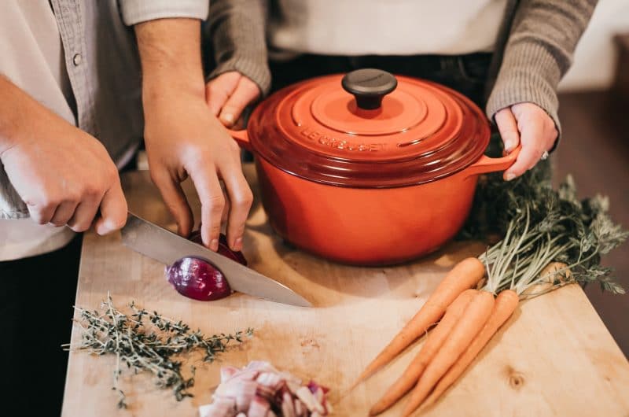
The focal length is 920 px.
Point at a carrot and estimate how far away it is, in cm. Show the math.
Pixel: (429, 312)
Edge pixels: (354, 386), (478, 260)
Size in the image = sqrt((478 - 354)^2 + (386 - 260)^2) = 177 px
Actual size ≈ 16.6 cm
Depth = focal length * actual size / size in the image = 920 * 16.6 / 177 = 86.3 cm
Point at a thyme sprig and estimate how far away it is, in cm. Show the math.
Pixel: (148, 345)
Edge pixels: (82, 332), (251, 335)
Size in the image = sqrt((251 - 82)^2 + (335 - 332)^2) = 169 px
Actual size ≈ 15.3 cm
Depth = focal length * actual size / size in the image = 920 * 15.3 / 169 = 83.3 cm
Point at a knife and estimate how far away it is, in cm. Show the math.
Pixel: (184, 246)
Edge pixels: (123, 227), (310, 306)
Size in the image = sqrt((310 - 123)^2 + (306 - 227)^2) = 203 px
Actual size ≈ 19.2 cm
Depth = focal length * actual size / size in the image = 920 * 19.2 / 203 = 87.0 cm
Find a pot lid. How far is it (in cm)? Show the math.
Pixel: (368, 130)
Edge pixels: (248, 127), (488, 132)
Size in the image = sqrt((488 - 248)^2 + (132 - 127)^2) = 240 px
Actual size ≈ 22.9 cm
Depth = focal length * actual size / size in the image = 920 * 22.9 / 240 = 87.8 cm
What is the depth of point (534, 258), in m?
0.906
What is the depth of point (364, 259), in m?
0.903
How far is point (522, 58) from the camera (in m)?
0.951
